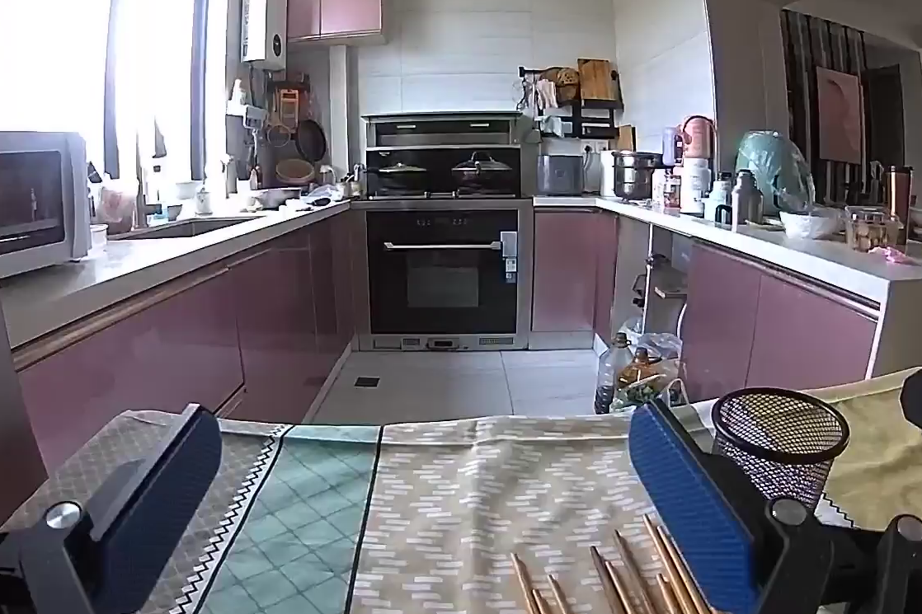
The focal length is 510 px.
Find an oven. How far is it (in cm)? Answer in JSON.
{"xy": [444, 263], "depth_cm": 255.2}
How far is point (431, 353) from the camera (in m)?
2.600
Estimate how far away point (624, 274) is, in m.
2.140
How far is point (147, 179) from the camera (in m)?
1.535
